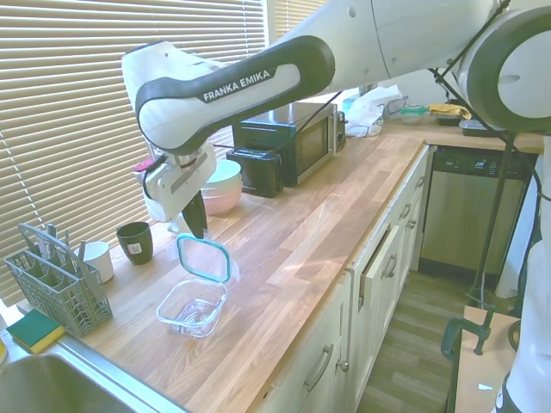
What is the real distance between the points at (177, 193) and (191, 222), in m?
0.100
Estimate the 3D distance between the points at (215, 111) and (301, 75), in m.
0.108
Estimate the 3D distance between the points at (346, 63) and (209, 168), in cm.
37.5
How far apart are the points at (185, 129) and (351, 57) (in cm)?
20.7
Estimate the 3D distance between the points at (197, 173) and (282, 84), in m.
0.309
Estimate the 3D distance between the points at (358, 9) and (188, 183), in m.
0.384
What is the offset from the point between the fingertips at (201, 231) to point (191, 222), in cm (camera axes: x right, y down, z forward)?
-1.2, -2.1, -3.0
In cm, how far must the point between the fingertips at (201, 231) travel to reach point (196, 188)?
10.2
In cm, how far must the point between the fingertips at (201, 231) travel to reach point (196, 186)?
10.6
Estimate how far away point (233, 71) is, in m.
0.371
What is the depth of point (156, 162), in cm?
53.7
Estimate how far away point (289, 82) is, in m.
0.366
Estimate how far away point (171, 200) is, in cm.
55.4
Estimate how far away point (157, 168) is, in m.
0.542
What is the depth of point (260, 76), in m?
0.365
